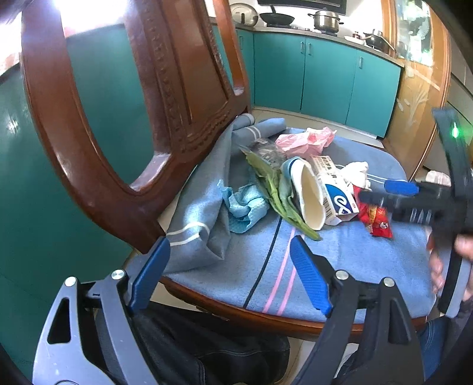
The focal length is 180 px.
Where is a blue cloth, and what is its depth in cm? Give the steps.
Location: (247, 205)
Opposite edges: (226, 207), (264, 198)
Apparent span = √((264 - 226)² + (207 - 198)²) = 39 px
Real span ≈ 4.9 cm
Depth = focal length · real span / apparent span = 180 · 4.9 / 39 = 22.6 cm
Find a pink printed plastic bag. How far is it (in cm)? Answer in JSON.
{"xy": [307, 143], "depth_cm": 26.2}
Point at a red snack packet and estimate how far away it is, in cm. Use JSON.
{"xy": [373, 215], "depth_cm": 18.2}
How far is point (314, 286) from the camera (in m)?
0.07
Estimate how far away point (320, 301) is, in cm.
6.3
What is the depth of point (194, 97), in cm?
21.2
